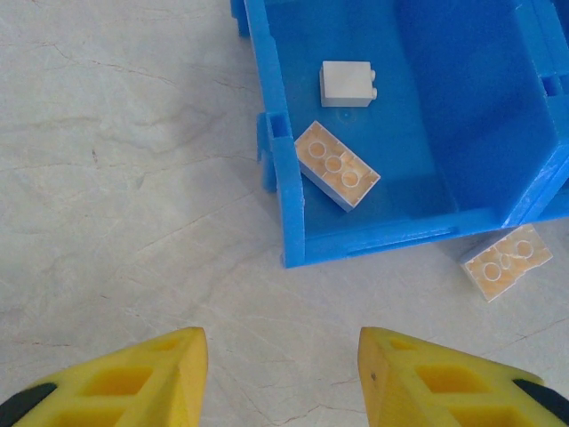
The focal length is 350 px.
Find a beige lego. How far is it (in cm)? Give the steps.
Position in the image: (494, 267)
Edge pixels: (493, 241), (519, 278)
Size in pixels = sqrt((519 - 493)^2 + (278 - 241)^2) = 45 px
True size: about 3.2 cm
Depth = focal length * true size / size in pixels = 350 * 3.2 / 45 = 24.9 cm
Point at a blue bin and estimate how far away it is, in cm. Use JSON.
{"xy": [463, 133], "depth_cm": 24.3}
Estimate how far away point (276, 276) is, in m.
0.264
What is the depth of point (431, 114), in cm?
27.7
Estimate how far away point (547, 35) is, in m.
0.182
